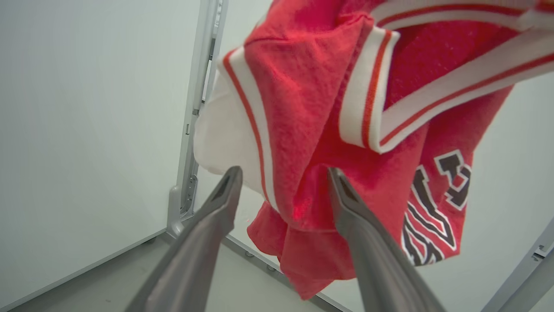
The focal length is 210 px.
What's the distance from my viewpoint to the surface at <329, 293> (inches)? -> 25.7 inches
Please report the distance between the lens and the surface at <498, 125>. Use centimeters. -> 42.8 centimeters
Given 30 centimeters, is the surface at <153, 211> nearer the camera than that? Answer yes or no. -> no
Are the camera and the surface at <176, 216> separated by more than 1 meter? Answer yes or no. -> no
